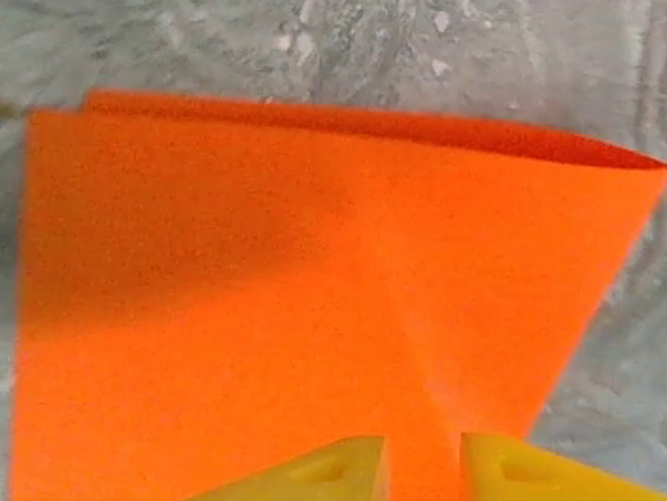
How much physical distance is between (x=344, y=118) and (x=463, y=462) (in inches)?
1.87

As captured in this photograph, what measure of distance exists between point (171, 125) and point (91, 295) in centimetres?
2.5

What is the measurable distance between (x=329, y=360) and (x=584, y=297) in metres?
0.06

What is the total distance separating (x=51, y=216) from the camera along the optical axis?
0.09m

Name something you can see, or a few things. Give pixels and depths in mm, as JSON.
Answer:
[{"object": "paper", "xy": [307, 290], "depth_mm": 115}]

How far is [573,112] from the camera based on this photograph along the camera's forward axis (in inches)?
4.83

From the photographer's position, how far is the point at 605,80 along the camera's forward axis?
0.401 ft

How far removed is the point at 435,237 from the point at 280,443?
0.04 m

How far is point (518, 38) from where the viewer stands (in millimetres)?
109

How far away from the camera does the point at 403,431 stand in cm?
14.6

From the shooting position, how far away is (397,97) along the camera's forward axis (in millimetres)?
104

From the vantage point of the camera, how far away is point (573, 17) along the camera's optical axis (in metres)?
0.11

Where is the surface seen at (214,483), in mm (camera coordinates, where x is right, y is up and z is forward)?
(-20, -39, 131)

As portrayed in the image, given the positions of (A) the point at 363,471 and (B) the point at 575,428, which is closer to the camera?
(A) the point at 363,471

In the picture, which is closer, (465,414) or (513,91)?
(513,91)

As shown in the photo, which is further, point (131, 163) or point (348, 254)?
point (348, 254)

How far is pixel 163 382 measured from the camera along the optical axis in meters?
0.11

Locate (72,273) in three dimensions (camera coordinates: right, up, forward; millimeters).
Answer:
(-32, -3, 96)
